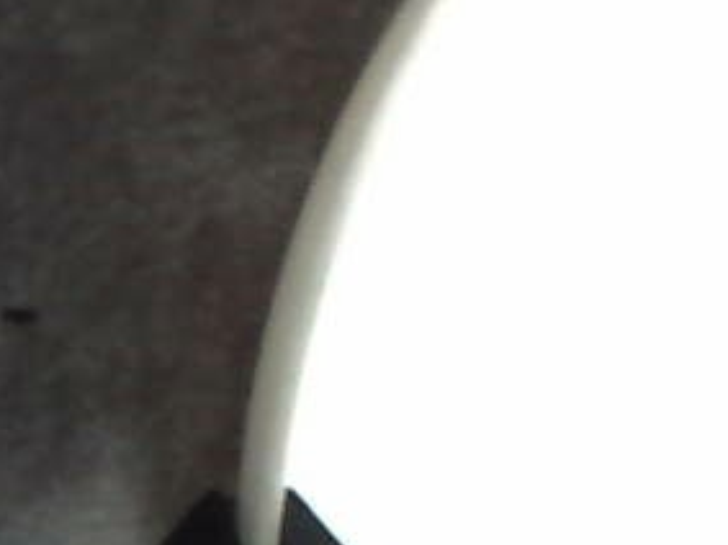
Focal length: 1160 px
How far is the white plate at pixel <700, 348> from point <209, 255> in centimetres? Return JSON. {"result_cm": 6.9}
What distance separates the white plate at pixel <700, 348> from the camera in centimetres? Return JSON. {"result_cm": 16.2}
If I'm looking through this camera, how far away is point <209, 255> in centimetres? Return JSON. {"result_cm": 13.6}
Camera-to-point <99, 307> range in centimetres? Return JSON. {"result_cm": 12.9}
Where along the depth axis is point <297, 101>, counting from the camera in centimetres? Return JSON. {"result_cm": 13.9}
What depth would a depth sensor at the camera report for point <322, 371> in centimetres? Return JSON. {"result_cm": 12.0}
